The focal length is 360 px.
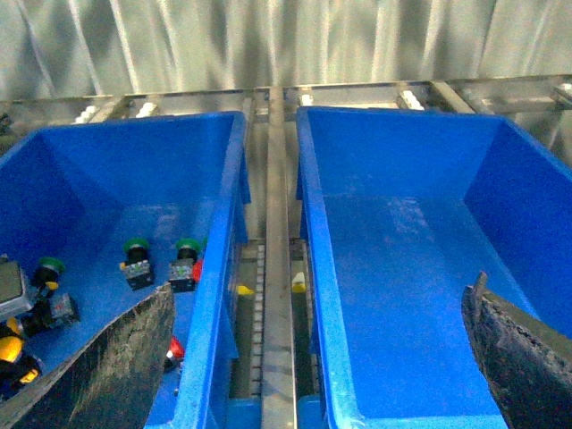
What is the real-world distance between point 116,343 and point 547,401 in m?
0.091

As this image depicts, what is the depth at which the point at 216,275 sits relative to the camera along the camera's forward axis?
31.8cm

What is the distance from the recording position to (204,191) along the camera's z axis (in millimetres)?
681

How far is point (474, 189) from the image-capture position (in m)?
0.666

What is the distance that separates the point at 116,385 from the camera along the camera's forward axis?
0.248 ft

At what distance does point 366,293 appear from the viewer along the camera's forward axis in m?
0.513

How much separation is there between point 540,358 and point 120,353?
0.088 metres

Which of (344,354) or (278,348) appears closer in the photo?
(344,354)

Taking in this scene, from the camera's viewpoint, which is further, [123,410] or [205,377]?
[205,377]

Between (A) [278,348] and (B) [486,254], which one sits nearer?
(A) [278,348]

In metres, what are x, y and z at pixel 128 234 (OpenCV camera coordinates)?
(-0.276, 0.027, 0.619)

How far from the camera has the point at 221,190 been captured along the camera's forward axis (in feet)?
1.411

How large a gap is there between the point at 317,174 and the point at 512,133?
0.369 meters

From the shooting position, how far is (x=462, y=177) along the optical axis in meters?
0.673

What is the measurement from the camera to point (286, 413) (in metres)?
0.349

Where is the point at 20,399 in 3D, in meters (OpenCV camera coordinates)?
(-0.048, 0.032, 0.064)

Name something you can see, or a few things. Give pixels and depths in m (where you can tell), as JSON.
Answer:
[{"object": "box", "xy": [402, 259], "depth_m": 0.571}, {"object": "metal rail", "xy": [278, 269]}]

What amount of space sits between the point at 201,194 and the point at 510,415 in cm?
64.6
